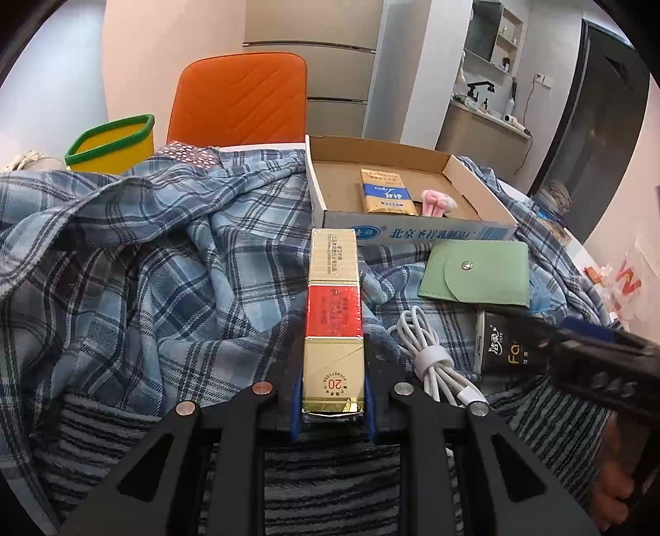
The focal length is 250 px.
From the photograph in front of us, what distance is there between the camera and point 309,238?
0.764 ft

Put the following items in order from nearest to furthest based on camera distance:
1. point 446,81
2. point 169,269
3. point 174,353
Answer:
point 174,353 → point 169,269 → point 446,81

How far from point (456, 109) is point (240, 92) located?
1.173 m

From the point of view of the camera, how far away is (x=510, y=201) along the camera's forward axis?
29.9 cm

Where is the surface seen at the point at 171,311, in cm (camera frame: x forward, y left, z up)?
(16.0, 11.6, -2.6)

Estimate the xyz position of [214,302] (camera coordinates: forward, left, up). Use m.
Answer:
(0.172, 0.083, -0.020)

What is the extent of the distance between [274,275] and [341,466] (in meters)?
0.144

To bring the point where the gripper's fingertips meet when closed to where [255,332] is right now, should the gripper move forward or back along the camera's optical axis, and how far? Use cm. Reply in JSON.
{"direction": "forward", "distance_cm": 2.5}

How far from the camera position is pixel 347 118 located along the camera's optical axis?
0.926 m

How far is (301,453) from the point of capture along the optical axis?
0.292ft

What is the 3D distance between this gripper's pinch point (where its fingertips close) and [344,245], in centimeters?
5.0

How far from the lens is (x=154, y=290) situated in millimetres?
158

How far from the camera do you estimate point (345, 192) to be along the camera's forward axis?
28.7 cm

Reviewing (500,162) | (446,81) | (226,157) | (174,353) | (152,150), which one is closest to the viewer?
(174,353)

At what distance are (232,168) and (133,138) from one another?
14.7 centimetres

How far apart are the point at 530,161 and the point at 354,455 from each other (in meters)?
2.170

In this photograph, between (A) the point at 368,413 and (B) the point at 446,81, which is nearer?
(A) the point at 368,413

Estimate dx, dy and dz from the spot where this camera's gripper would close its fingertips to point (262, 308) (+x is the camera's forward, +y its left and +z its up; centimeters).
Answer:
(4.7, 4.8, 1.1)

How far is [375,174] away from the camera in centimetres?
28.8

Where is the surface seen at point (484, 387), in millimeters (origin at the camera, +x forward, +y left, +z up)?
(148, -115, -83)

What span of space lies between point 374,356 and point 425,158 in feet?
1.177

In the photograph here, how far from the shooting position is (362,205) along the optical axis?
274 mm

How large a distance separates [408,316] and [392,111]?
1347mm

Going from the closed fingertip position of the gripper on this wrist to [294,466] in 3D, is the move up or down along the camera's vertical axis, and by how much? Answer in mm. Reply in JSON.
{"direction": "down", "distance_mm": 47}

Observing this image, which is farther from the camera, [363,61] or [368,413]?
[363,61]

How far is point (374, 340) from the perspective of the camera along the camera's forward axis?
0.150 metres

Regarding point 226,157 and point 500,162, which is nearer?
point 226,157
